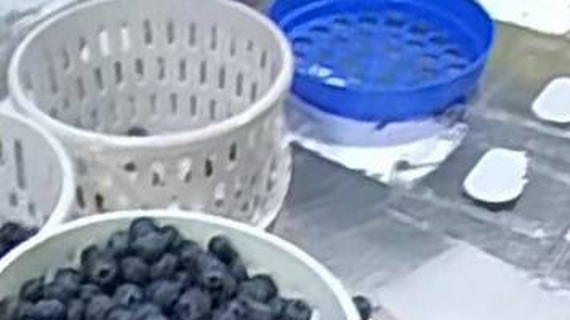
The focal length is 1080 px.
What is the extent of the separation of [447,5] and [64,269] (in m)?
0.514

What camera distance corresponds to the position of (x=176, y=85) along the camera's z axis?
79.8 centimetres

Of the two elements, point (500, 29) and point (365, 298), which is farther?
point (500, 29)

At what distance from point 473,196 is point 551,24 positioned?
0.993ft

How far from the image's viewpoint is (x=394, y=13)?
0.960 m

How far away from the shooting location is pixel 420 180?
78.4cm

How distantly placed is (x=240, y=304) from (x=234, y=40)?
0.277 metres

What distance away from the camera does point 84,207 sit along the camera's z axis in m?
0.677

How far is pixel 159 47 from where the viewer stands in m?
0.785

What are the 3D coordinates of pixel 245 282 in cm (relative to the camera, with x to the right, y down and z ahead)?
(-2.0, 6.3, 55.2)

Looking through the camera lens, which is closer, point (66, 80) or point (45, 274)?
point (45, 274)

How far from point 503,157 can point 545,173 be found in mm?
32

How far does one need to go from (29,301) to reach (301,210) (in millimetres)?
288

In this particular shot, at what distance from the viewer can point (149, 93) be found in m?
0.803

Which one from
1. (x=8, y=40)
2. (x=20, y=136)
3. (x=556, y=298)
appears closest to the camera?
(x=20, y=136)

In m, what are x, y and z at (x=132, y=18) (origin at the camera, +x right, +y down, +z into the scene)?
(-0.111, -0.103, 0.782)

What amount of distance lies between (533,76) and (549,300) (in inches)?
11.76

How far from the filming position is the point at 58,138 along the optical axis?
2.047 feet

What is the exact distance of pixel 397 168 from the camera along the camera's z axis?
2.621 feet

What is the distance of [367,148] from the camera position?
32.47 inches

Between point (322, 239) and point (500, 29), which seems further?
point (500, 29)

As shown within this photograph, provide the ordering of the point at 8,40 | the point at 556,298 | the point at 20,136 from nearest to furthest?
the point at 20,136, the point at 556,298, the point at 8,40

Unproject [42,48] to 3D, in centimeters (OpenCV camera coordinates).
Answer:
(-16.4, -7.6, 72.1)
